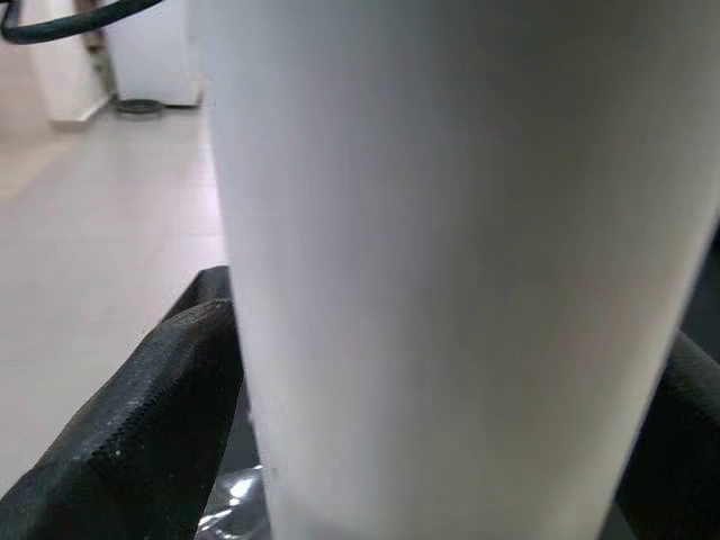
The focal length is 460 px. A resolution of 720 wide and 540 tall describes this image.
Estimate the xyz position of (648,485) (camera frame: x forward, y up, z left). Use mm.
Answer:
(67, -33, -43)

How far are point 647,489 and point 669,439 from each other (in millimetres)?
10

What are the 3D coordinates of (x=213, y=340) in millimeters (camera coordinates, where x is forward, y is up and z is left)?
(73, -12, 24)

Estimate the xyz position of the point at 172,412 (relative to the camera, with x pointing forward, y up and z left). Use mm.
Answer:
(63, -21, 26)

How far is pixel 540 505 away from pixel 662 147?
4.5 centimetres

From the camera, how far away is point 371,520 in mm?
60

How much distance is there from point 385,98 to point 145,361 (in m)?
0.053

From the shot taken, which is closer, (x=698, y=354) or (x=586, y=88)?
(x=586, y=88)

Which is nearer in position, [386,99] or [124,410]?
[386,99]

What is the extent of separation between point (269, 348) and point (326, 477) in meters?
0.019

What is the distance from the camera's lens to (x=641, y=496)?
6.8cm

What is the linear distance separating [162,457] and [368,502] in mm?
28

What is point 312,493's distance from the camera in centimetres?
6.1

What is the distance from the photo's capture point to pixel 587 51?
0.034m

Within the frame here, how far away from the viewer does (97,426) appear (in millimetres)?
57

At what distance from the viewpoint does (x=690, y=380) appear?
0.063 meters

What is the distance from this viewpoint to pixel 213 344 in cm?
7.3

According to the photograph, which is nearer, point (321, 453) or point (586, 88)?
point (586, 88)

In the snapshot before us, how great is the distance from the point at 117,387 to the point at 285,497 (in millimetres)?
28

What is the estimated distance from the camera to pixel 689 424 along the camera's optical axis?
6.1 cm

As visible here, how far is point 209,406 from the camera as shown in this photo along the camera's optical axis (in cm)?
7.1
